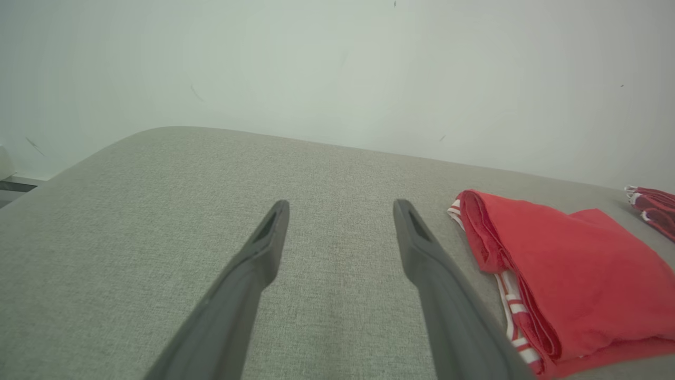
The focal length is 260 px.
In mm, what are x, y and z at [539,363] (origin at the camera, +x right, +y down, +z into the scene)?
(143, 116, 173)

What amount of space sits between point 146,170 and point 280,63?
361mm

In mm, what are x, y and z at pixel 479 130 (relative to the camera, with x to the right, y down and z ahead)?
(346, -173, 619)

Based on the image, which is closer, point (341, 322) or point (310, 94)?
point (341, 322)

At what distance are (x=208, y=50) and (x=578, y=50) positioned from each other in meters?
0.79

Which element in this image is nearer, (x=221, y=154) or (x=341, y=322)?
(x=341, y=322)

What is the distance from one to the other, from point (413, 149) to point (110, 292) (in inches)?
24.39

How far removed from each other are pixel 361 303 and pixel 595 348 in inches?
7.13

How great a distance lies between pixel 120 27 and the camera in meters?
0.49

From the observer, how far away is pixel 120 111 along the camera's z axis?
1.898 feet

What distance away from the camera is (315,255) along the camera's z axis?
226 millimetres

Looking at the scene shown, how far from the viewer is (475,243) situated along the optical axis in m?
0.25

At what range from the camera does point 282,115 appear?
0.59 metres

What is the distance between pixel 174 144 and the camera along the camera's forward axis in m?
0.38

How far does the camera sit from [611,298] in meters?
0.21

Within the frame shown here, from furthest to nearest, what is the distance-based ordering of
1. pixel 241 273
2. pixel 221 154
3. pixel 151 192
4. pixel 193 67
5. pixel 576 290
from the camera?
1. pixel 193 67
2. pixel 221 154
3. pixel 151 192
4. pixel 576 290
5. pixel 241 273

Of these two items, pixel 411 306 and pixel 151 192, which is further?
pixel 151 192

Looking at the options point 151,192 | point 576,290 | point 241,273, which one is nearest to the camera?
point 241,273

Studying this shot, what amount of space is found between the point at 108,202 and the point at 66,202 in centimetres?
4.6

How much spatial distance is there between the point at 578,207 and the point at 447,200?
24.2 centimetres

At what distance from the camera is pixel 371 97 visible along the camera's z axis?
1.892 ft

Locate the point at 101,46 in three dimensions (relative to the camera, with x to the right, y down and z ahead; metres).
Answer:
(-0.500, -0.326, 0.503)

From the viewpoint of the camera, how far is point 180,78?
54.6 cm
